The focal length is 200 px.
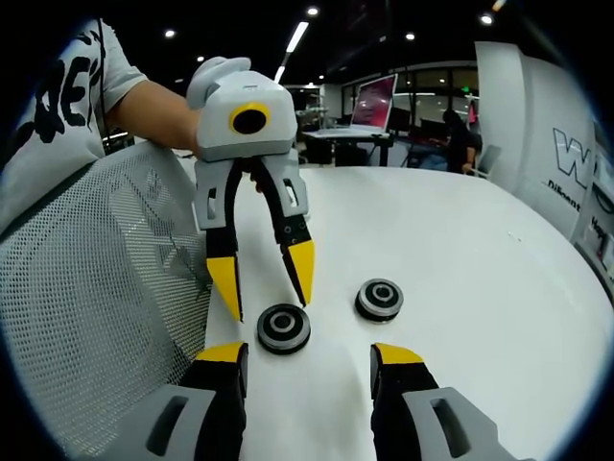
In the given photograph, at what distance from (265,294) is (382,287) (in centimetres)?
11.4

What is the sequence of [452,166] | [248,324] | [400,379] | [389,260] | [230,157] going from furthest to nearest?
1. [452,166]
2. [389,260]
3. [248,324]
4. [230,157]
5. [400,379]

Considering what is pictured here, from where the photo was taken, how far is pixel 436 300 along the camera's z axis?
0.181 meters

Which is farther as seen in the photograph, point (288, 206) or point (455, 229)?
point (455, 229)

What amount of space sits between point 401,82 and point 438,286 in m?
4.038

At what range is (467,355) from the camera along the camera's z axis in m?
0.123

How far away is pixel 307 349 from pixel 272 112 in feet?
0.585

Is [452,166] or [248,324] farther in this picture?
[452,166]

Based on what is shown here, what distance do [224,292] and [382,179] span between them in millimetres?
516

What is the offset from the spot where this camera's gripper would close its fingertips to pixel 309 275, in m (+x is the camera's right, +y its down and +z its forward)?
(-0.004, -0.039, 0.028)

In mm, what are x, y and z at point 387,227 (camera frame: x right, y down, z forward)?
(124, -29, 304)

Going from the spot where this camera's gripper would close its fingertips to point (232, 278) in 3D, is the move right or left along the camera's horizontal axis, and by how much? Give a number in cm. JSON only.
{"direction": "left", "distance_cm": 5.7}

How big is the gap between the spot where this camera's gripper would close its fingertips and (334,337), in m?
0.039

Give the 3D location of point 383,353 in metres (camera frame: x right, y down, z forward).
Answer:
(0.038, 0.056, 0.089)

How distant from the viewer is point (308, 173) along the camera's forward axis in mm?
544

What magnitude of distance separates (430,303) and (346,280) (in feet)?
0.311

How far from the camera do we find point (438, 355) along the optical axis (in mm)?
131

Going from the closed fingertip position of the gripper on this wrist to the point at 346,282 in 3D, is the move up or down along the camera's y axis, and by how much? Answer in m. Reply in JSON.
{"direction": "up", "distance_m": 0.022}

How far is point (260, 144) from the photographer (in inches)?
5.33

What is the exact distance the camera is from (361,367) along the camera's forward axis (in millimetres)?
133

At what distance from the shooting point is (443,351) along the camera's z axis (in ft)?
0.434

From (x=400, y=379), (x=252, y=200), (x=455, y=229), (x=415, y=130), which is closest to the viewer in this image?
(x=400, y=379)

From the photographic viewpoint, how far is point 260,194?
421 mm

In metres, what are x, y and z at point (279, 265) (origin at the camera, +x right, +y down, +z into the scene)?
(-0.034, 0.024, 0.233)

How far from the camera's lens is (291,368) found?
13.5 centimetres

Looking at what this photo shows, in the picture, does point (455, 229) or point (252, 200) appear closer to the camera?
point (455, 229)

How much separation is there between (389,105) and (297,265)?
0.626 metres
